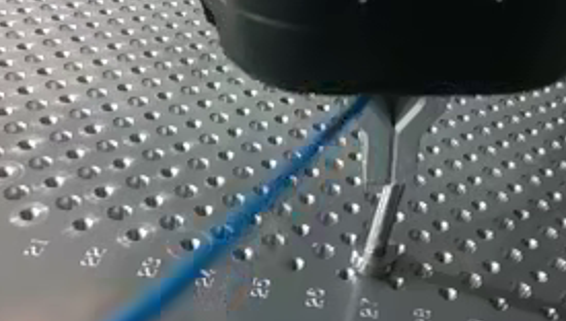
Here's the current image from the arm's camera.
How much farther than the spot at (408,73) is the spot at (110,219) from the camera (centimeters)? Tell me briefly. Roughly 15.9cm.
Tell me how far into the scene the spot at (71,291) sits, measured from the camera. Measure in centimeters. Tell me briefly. I'd estimate 21.6cm.
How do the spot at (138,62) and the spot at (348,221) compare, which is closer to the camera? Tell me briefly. Looks like the spot at (348,221).
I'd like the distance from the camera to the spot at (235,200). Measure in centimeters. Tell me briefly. That's 26.8cm.
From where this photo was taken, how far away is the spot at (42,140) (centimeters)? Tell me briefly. Around 28.0cm.
